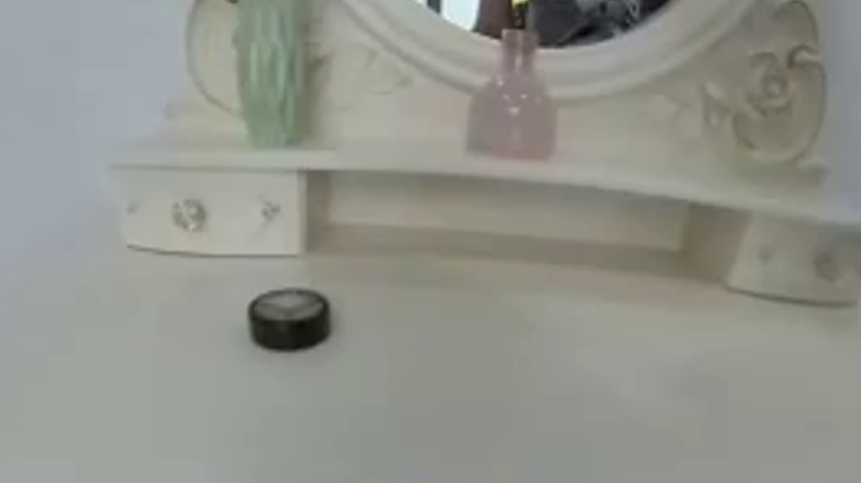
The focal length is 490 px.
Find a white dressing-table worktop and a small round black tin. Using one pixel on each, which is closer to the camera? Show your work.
White dressing-table worktop: at (719, 419), depth ~ 23.6 cm
Small round black tin: at (288, 321), depth ~ 27.5 cm
Comparison: 23.6 < 27.5
Closer: white dressing-table worktop
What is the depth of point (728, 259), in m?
0.398
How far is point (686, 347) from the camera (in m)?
0.304
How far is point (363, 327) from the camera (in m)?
0.308
